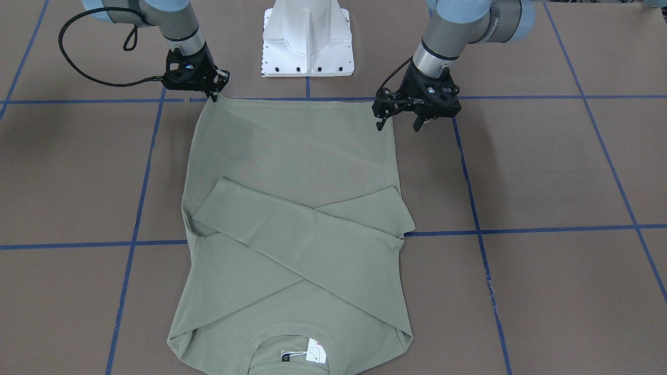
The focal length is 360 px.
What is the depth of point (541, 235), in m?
0.86
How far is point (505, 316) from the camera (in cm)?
78.1
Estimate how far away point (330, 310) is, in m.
0.77
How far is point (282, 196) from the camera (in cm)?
87.6
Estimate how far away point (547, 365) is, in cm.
74.7
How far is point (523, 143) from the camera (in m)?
0.97
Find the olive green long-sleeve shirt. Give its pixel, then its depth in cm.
(296, 226), 83.9 cm
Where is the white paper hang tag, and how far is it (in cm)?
(316, 353), 72.7 cm
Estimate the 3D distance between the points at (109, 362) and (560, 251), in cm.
100.6
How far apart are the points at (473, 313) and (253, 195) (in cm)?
56.5
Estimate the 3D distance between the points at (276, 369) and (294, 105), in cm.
64.2
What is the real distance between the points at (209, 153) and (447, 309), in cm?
67.7
